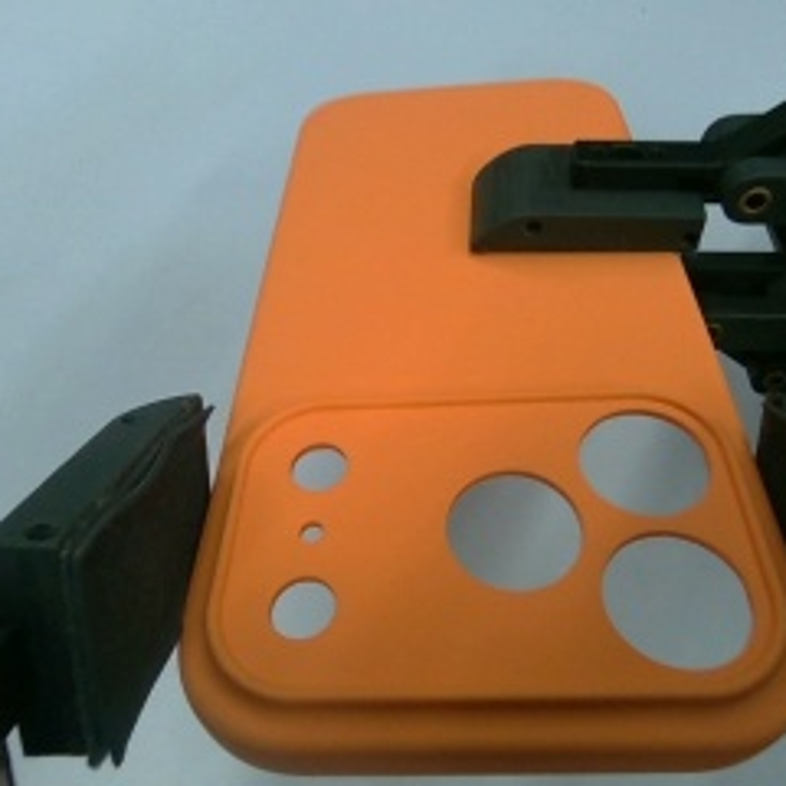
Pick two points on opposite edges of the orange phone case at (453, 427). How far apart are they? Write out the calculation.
True size ≈ 6.4 cm
Endpoints: (230, 427), (741, 427)
Size in the image = 741 - 230 = 511 px
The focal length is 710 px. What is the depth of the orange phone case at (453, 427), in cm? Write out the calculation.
Depth = focal length * true size / size in the image = 710 * 6.4 / 511 = 8.9 cm
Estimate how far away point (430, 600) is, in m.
0.08
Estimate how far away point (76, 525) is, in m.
0.06
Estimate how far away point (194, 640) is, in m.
0.08
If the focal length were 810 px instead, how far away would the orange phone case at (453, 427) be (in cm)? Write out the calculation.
Depth = focal length * true size / size in the image = 810 * 6.4 / 511 = 10.1 cm
